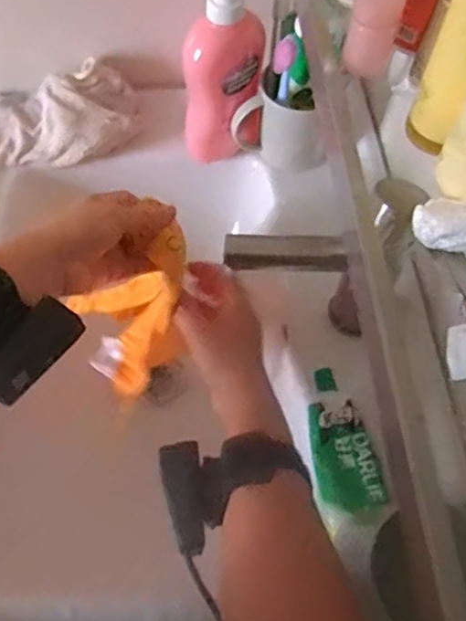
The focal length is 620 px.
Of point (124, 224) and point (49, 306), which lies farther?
point (124, 224)

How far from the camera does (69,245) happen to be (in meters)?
0.436

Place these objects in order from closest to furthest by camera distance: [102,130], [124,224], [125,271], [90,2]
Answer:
[124,224]
[125,271]
[102,130]
[90,2]

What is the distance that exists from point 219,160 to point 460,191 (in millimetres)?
384

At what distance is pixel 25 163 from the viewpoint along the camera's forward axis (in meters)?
0.673

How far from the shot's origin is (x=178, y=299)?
52.5 centimetres

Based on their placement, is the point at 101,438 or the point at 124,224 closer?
the point at 124,224

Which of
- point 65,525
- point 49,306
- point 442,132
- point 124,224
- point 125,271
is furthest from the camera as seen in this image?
point 65,525

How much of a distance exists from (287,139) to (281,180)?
5.0 cm

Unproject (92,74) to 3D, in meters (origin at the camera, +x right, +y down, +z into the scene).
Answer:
(-0.159, -0.267, 0.656)

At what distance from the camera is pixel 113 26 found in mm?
952

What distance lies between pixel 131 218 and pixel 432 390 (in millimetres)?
288

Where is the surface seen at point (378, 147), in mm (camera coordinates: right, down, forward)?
(163, -185, 685)

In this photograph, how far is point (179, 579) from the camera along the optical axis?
50.9 cm

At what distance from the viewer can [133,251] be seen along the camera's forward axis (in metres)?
0.524

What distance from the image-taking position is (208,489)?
459mm

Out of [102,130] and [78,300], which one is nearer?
[78,300]

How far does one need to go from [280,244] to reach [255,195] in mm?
190

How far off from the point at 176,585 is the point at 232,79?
1.478ft

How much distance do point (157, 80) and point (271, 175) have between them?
180 mm

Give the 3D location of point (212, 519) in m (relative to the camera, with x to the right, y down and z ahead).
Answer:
(-0.016, 0.140, 0.449)

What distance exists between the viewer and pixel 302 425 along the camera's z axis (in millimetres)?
571

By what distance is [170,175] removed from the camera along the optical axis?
2.255 feet
